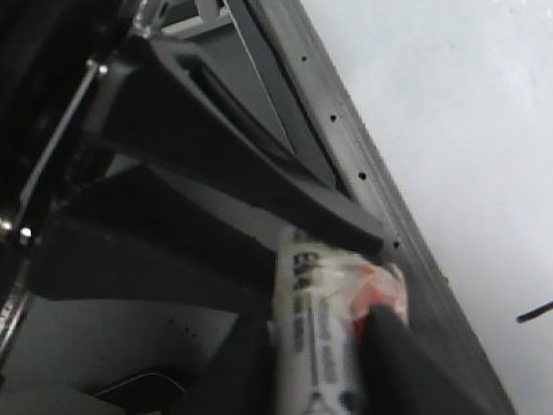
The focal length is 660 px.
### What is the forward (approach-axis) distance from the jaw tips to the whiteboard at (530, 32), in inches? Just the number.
5.2

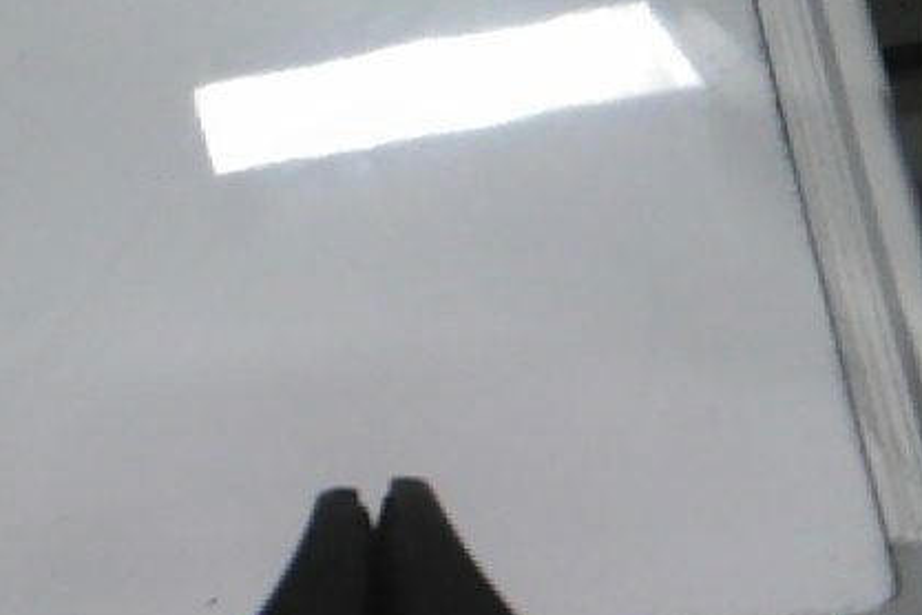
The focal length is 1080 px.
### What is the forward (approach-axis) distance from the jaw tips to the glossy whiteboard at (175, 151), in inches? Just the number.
5.0

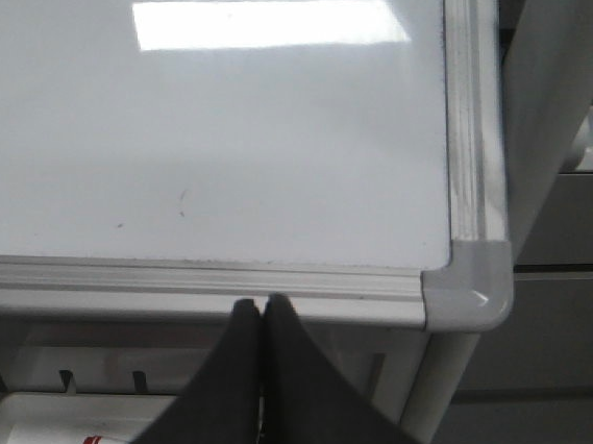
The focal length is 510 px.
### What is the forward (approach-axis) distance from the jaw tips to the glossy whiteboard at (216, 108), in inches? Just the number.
3.7

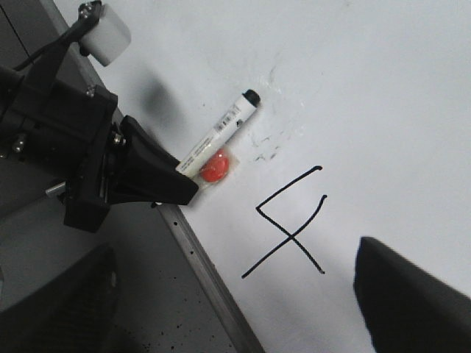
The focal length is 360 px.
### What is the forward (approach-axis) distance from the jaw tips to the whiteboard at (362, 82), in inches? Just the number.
5.7

